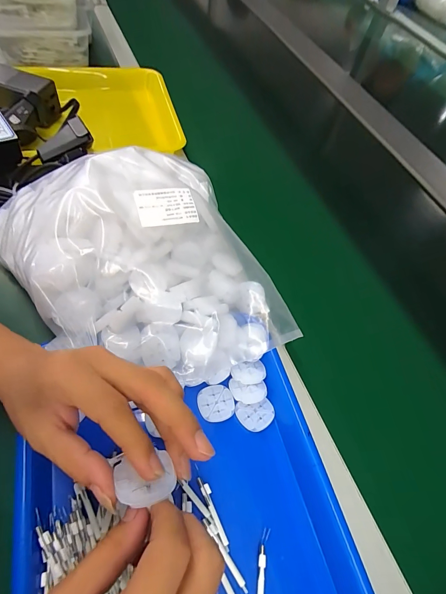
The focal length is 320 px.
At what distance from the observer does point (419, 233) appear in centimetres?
75.3

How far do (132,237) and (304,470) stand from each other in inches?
10.75

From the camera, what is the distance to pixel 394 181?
2.649 feet

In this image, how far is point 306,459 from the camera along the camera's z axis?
28.5 centimetres

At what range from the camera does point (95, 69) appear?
24.28 inches

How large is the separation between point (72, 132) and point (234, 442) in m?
0.438

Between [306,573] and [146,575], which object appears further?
[306,573]

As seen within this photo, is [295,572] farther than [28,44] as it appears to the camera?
No

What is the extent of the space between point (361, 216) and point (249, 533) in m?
0.820

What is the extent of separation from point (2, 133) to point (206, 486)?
466mm

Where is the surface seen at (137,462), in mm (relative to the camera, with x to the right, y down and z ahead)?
(-45, 88, 154)

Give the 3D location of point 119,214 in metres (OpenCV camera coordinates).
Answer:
(-0.100, -0.075, 0.308)

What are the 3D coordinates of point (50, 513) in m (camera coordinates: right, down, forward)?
(-0.136, 0.171, 0.221)

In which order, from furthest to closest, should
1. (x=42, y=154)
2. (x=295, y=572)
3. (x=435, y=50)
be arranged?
1. (x=435, y=50)
2. (x=42, y=154)
3. (x=295, y=572)

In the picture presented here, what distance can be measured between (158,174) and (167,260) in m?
0.090

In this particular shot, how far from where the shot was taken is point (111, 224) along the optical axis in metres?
0.310

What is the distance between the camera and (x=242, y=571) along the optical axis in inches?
8.90

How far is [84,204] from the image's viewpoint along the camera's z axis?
285 mm

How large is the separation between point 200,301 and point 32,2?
609 millimetres

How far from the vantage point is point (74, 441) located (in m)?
0.174

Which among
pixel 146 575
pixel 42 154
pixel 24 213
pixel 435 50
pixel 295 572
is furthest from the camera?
pixel 435 50

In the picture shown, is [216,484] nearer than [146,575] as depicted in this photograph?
No

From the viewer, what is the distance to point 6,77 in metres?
0.507
